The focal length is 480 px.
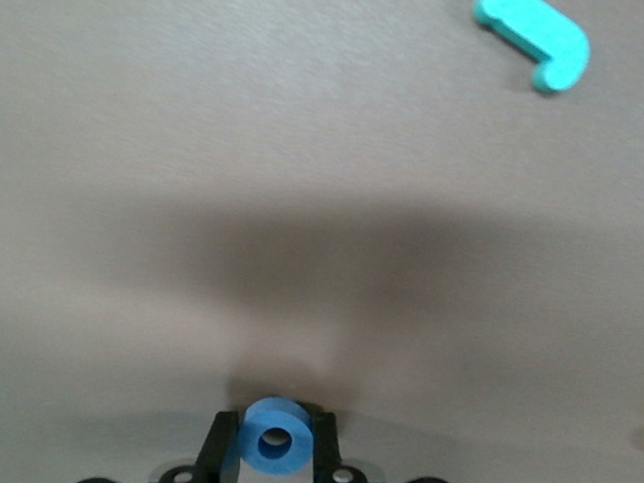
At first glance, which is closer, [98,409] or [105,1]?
[105,1]

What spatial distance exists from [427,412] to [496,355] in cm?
2.9

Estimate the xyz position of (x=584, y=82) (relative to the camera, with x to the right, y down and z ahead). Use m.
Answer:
(0.072, -0.043, 0.133)

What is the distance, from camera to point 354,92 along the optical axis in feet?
0.440

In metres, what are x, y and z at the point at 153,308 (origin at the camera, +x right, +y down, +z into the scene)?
(-0.054, 0.022, 0.149)

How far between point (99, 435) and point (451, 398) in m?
0.121

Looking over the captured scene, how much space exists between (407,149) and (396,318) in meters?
0.052

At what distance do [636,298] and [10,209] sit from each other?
7.63 inches

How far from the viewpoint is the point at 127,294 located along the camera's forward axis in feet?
0.485

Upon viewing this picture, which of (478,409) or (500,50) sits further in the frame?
(478,409)

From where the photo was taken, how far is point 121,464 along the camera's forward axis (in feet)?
0.531

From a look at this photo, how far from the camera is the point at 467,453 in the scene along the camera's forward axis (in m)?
0.159

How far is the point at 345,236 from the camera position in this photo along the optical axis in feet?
0.469

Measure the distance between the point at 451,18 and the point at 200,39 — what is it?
0.068 meters

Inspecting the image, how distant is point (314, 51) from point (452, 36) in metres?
0.037

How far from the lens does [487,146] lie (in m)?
0.137

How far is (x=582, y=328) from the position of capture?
149 millimetres

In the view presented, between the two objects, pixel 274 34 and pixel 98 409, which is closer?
pixel 274 34

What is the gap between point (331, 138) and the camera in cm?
13.7

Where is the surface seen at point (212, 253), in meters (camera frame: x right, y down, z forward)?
(-0.034, 0.004, 0.145)

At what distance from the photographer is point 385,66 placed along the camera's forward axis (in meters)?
0.132
